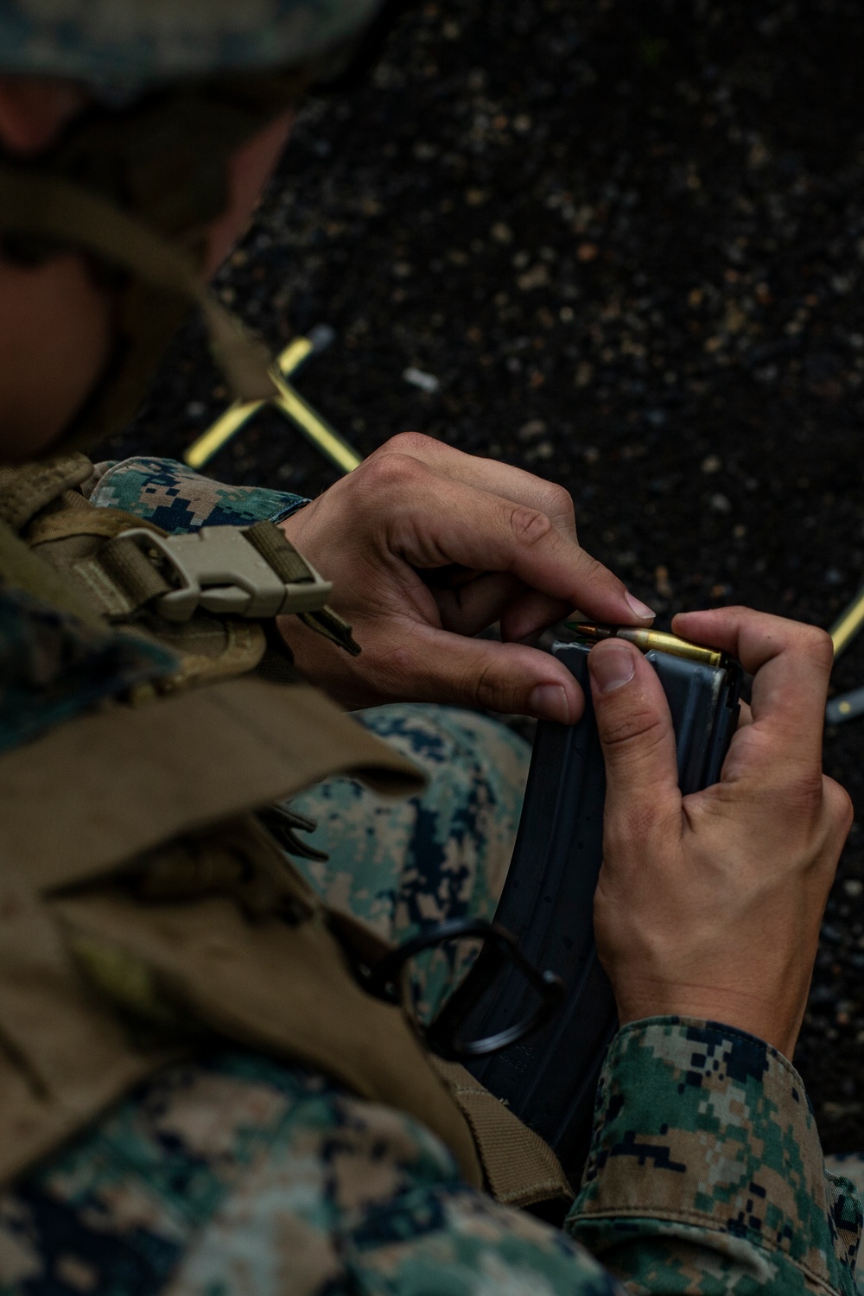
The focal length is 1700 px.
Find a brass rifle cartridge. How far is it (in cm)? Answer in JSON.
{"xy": [651, 642], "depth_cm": 56.4}
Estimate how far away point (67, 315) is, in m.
0.401
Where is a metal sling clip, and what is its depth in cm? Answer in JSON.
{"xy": [451, 1011], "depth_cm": 45.8}
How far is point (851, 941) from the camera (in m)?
0.785
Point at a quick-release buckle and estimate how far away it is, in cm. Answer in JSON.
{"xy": [227, 575], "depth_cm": 50.1}
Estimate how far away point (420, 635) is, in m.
0.590
